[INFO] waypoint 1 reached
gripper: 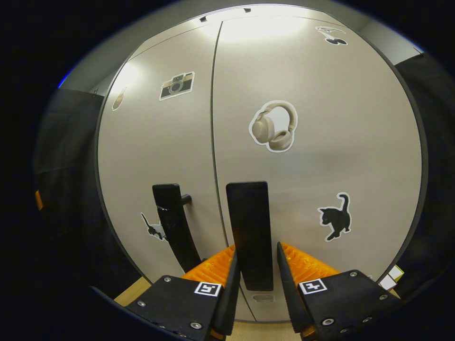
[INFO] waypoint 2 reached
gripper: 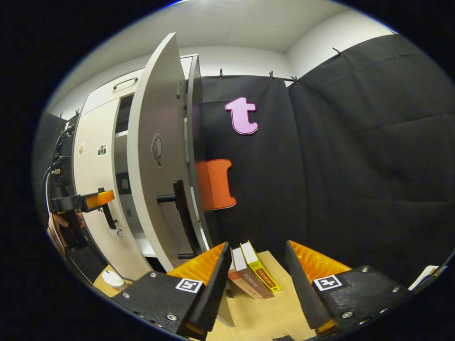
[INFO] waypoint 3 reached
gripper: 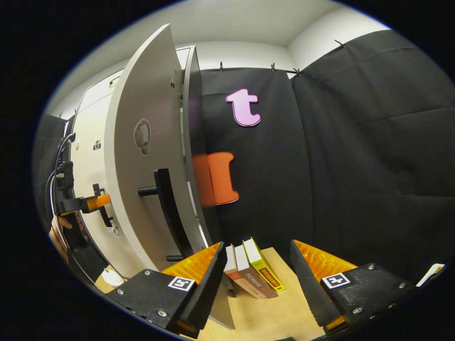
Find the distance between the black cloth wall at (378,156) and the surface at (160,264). Roughly 77.3 cm in a straight line.
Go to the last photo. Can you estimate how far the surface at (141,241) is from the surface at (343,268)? The distance is about 17.7 cm.
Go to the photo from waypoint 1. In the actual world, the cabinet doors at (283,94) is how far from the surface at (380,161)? Around 13.2 cm, point to point.
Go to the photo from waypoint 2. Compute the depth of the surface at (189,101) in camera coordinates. Looks like 40.1 cm.
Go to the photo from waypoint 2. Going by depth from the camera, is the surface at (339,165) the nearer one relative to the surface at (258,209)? yes
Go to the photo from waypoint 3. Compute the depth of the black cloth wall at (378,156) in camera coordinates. Approximately 39.3 cm.
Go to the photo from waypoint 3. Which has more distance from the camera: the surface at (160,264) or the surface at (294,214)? The surface at (294,214) lies farther out.
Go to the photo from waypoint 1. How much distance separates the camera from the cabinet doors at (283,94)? I'd estimate 12.5 cm.
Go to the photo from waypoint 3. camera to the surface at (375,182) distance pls Around 41.1 cm.
